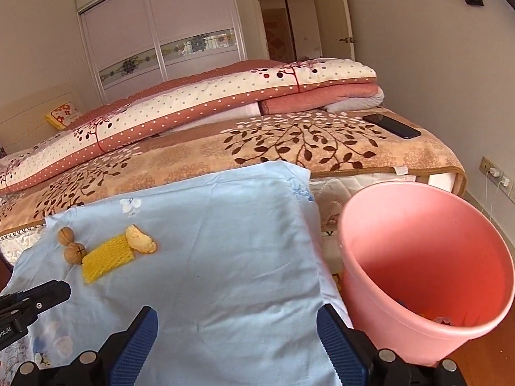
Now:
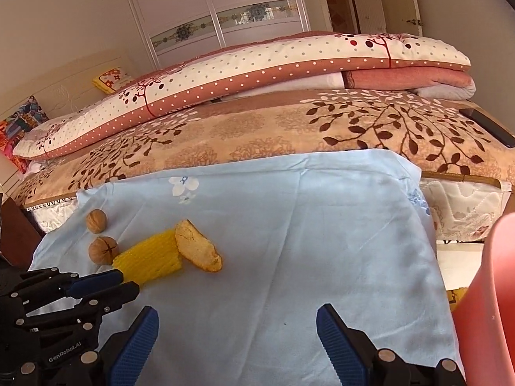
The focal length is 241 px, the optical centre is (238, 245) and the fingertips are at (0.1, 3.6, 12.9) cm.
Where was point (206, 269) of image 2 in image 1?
[147, 252]
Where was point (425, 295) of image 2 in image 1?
[294, 246]
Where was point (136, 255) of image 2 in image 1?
[99, 253]
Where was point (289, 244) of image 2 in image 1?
[203, 231]
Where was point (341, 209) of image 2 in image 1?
[239, 205]
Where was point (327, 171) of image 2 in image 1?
[231, 182]
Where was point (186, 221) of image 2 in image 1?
[133, 226]
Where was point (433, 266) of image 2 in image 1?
[302, 229]
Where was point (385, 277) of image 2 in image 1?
[266, 241]
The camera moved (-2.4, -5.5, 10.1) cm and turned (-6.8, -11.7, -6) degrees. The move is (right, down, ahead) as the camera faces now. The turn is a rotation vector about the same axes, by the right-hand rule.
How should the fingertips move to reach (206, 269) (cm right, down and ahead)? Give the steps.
Match in image 1: (147, 252)
Lens distortion: small
Without the rotation = (147, 252) rotated by (6.8, 11.7, 6) degrees = (201, 217)
Disparity in y = 217 - 269 = -52 px
Pixels from centre = 217 - 245 = -28 px
Depth = (focal length × move down - pixels from centre × move ahead) / disparity = (241 × (-5.5) - (-28) × 10.1) / (-52) = (-1325.5 - (-282.8)) / (-52) = -1042.7 / (-52) = 20.1 cm
Right of the camera = (x - centre x) × depth / focal length = (206 - 238) × 20.1 / 241 = -2.7 cm
Down from the camera = (y - centre y) × depth / focal length = (269 - 245) × 20.1 / 241 = 2.0 cm
Offset = (right, down, depth) - fingertips = (-2.7, 2.0, 20.1) - (0.1, 3.6, 12.9) = (-2.8, -1.6, 7.2) cm
Between the fingers? no
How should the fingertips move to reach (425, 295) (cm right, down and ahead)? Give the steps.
Match in image 1: (294, 246)
Lens distortion: too large to triangulate
Estimated depth ≈ 13.2 cm
Right of the camera ≈ 13.5 cm
Down from the camera ≈ 3.6 cm
Offset = (right, down, depth) - fingertips = (13.5, 3.6, 13.2) - (0.1, 3.6, 12.9) = (13.4, 0.0, 0.3) cm
Between the fingers? no
